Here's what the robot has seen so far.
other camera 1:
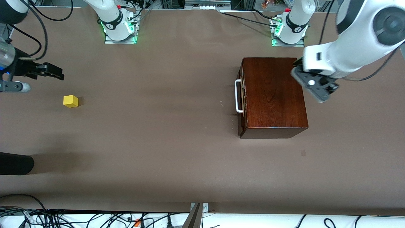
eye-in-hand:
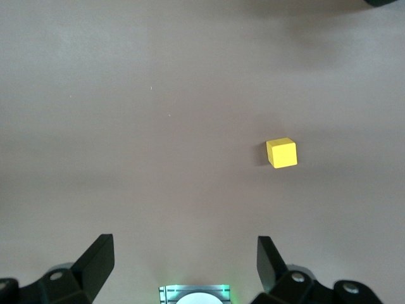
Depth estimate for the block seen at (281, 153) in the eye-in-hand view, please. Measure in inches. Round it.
It's 20 inches away.
